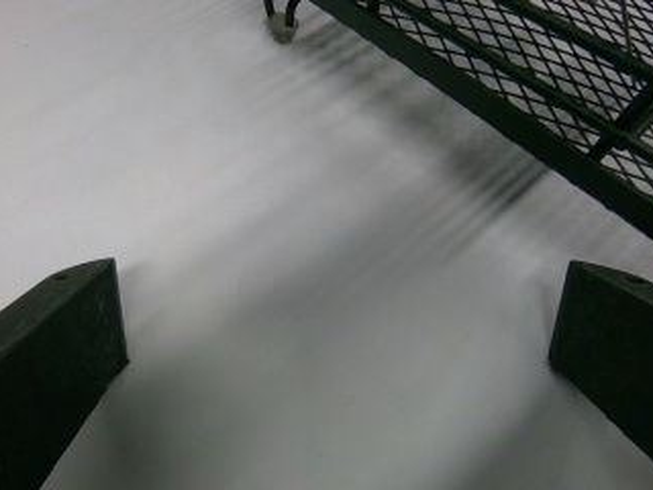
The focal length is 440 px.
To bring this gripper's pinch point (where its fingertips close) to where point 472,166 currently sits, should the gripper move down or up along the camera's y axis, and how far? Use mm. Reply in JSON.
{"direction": "up", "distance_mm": 36}

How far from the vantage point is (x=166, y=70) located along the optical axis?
0.541 feet

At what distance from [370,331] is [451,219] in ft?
0.194

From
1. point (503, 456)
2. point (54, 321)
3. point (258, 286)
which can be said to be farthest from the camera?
point (258, 286)

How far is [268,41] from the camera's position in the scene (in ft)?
0.582

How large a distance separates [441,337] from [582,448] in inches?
1.46

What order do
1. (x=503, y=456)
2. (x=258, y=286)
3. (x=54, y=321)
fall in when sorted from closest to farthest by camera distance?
(x=54, y=321) → (x=503, y=456) → (x=258, y=286)

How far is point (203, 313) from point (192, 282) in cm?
1.1

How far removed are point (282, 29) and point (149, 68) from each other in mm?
54

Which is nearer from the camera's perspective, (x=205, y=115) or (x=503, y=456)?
(x=503, y=456)

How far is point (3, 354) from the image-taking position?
5.5 centimetres

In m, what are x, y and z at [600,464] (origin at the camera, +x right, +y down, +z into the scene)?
(0.059, 0.047, 0.099)

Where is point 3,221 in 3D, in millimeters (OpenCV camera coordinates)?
(-90, -7, 116)

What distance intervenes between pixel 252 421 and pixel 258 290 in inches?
1.80

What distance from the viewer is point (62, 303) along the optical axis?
69 millimetres

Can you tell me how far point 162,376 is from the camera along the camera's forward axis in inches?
3.79

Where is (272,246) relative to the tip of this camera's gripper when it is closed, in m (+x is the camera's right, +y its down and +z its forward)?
(-0.019, -0.007, 0.026)

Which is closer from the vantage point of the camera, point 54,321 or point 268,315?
point 54,321

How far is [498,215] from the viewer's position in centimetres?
15.6

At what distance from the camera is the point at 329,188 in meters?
0.151

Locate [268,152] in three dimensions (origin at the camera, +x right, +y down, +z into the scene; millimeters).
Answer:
(-21, -33, 154)

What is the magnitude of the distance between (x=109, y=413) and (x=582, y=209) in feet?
0.531

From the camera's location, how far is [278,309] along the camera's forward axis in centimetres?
12.3

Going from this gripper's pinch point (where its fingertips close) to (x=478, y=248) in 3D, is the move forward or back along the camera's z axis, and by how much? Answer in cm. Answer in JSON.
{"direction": "forward", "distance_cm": 3.6}

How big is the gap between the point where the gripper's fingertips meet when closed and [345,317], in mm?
12

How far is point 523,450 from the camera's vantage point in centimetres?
9.8

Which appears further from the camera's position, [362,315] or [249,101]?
[249,101]
